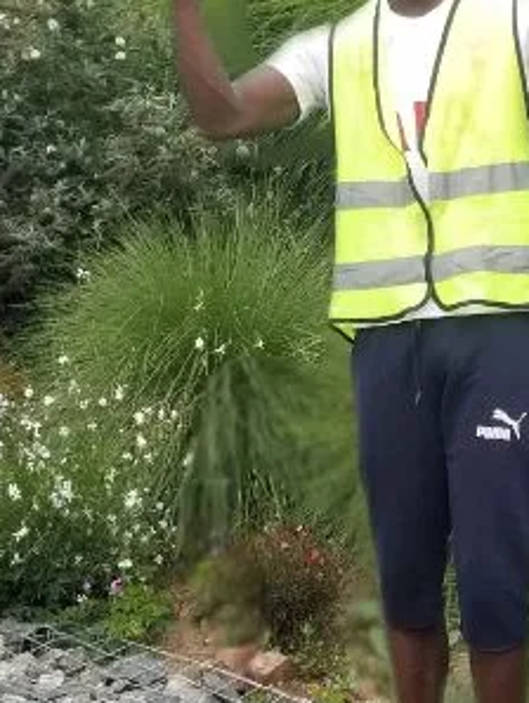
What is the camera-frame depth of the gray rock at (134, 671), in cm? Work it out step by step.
Edge pixels: (108, 672), (166, 672)
Actual size parallel to the image plane: about 12.0 cm
Size in pixels = 166 - 108 = 58 px
Focal length: about 1860 px
Depth = focal length * actual size / size in pixels = 1860 * 12.0 / 58 = 384.8 cm
